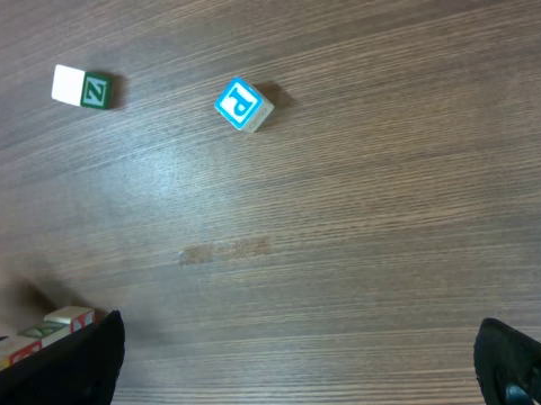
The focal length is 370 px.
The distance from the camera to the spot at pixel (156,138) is 0.34 m.
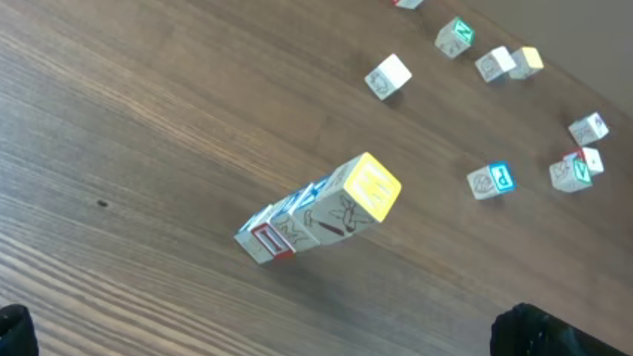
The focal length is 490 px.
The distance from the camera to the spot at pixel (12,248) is 0.30 m.
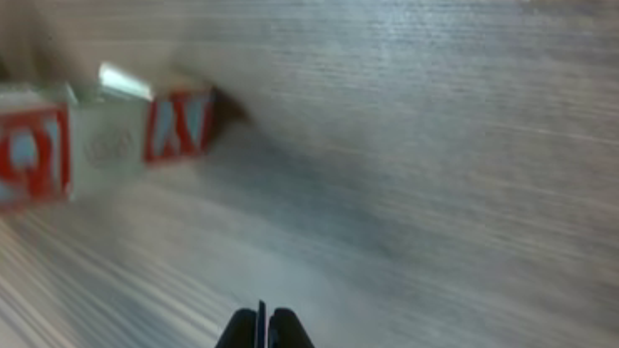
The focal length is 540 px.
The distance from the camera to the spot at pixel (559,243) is 0.14 m.
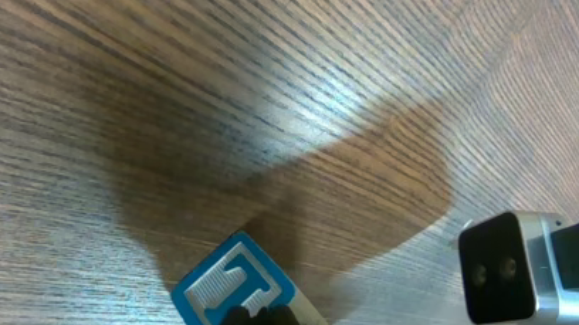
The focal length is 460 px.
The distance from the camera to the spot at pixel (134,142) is 0.11 m.
